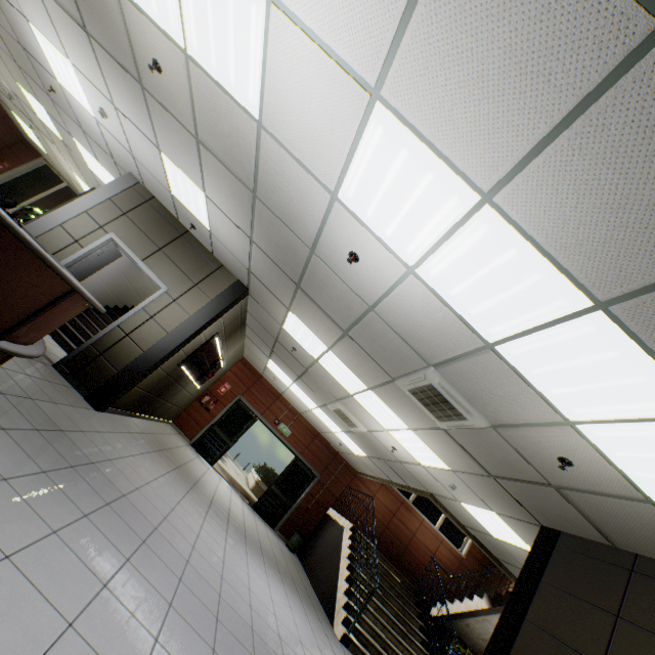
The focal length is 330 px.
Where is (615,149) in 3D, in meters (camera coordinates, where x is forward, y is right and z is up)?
(1.55, 1.37, 0.84)

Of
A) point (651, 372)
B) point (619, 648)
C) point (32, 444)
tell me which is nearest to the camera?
point (651, 372)

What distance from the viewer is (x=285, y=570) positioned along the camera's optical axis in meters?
7.25

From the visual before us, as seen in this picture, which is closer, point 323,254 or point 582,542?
point 323,254

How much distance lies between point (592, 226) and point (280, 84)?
2.45m

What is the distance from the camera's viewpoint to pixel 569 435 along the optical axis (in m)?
3.09

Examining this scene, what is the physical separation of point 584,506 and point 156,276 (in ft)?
23.8

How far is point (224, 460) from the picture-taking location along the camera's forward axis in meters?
24.8

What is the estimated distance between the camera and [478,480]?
5.21m

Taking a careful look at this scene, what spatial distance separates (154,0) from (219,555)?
6.34 m

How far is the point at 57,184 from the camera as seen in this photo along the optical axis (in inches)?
500

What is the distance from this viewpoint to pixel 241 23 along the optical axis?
8.20 ft

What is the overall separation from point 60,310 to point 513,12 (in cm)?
270

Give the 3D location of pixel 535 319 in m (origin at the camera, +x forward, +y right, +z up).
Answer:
(2.49, 1.58, 0.06)

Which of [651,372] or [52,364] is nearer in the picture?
[651,372]

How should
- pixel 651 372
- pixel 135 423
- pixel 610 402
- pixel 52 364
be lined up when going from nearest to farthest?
pixel 651 372, pixel 610 402, pixel 52 364, pixel 135 423

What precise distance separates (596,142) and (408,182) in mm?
1115

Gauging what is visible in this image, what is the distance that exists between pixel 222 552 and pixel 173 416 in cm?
680

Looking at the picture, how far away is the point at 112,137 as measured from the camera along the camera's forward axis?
20.0 ft

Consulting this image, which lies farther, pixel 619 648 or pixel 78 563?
pixel 619 648

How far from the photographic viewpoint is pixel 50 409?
3840 mm

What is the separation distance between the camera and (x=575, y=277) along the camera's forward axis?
2.08 metres

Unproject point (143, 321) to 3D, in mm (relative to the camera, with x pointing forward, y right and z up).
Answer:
(5922, -3322, 102)
